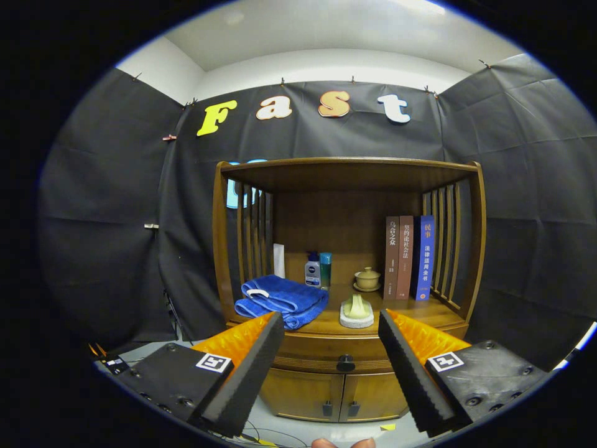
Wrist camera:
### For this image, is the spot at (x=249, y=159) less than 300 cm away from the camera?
yes

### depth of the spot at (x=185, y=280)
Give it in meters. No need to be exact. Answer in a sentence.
The spot at (x=185, y=280) has a depth from the camera of 1.21 m.

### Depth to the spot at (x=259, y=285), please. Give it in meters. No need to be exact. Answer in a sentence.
Along the camera's viewing axis, the spot at (x=259, y=285) is 0.48 m out.

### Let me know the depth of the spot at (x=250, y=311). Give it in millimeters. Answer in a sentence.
The distance between the lens and the spot at (x=250, y=311) is 418 mm.

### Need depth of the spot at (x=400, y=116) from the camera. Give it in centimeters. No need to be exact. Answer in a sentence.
From the viewpoint of this photo, the spot at (x=400, y=116) is 105 cm away.

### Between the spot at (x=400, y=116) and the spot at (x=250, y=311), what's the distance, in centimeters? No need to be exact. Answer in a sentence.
The distance from the spot at (x=400, y=116) to the spot at (x=250, y=311) is 145 cm.

